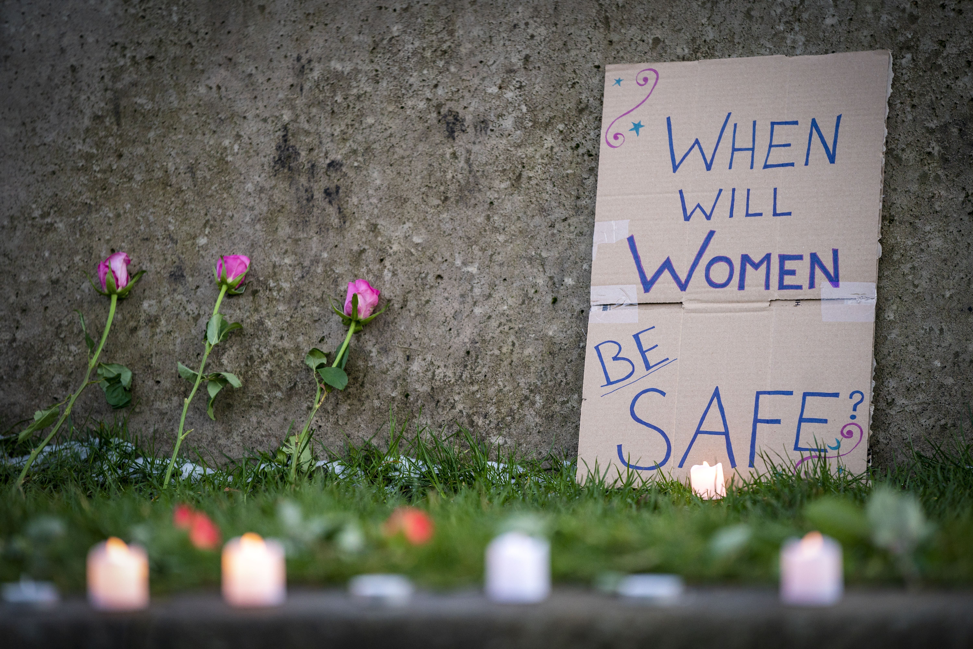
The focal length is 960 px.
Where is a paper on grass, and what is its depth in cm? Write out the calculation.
Position in the image: (734, 262)
Opposite edges: (687, 475), (769, 57)
Span in the image = √((769 − 687)² + (475 − 57)²) = 426 px
True span ≈ 47.3 cm
Depth = focal length × true span ÷ span in the image = 960 × 47.3 ÷ 426 = 106.6 cm
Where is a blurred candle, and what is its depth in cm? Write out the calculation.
Position in the image: (810, 570)
Opposite edges: (807, 604), (815, 532)
Span in the image = √((815 − 807)² + (604 − 532)²) = 72 px
True span ≈ 4.5 cm
Depth = focal length × true span ÷ span in the image = 960 × 4.5 ÷ 72 = 60.0 cm
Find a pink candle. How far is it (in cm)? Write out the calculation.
Position in the image: (118, 576)
Opposite edges: (110, 538), (124, 610)
Span in the image = √((124 − 110)² + (610 − 538)²) = 73 px
True span ≈ 4.7 cm
Depth = focal length × true span ÷ span in the image = 960 × 4.7 ÷ 73 = 61.8 cm
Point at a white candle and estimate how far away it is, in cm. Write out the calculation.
Position in the image: (254, 572)
Opposite edges: (244, 534), (262, 605)
Span in the image = √((262 − 244)² + (605 − 534)²) = 73 px
True span ≈ 4.6 cm
Depth = focal length × true span ÷ span in the image = 960 × 4.6 ÷ 73 = 60.5 cm
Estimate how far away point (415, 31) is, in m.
1.233
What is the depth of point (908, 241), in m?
1.067
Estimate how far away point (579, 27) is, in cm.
118.7
